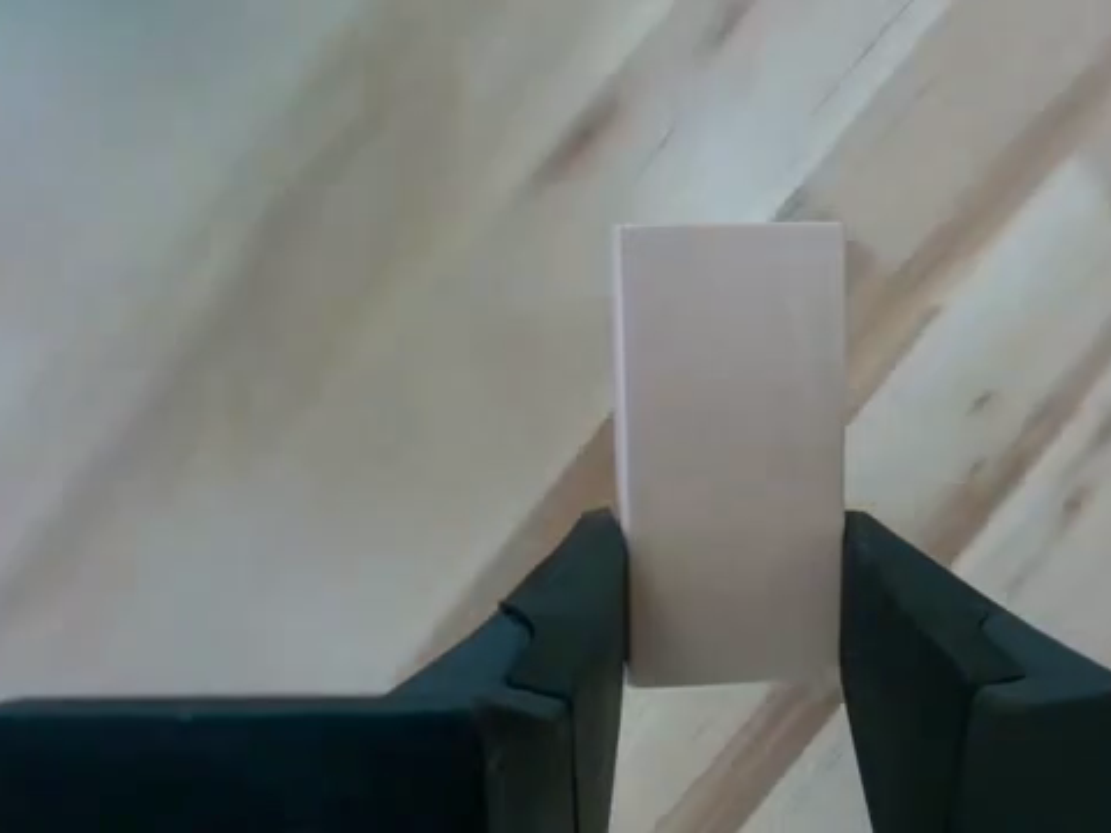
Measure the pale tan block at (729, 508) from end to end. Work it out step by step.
Actual span ~ 6.0 cm
Opposite edges: (729, 225), (729, 681)
Apparent span = 681 - 225 = 456 px
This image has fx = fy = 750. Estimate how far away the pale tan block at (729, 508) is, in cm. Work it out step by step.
Distance = focal length * actual span / apparent span = 750 * 6.0 / 456 = 9.9 cm
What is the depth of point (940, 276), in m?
0.17
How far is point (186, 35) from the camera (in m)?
0.13
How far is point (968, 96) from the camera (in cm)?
16.3
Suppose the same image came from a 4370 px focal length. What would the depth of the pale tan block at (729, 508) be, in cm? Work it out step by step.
Distance = focal length * actual span / apparent span = 4370 * 6.0 / 456 = 57.5 cm
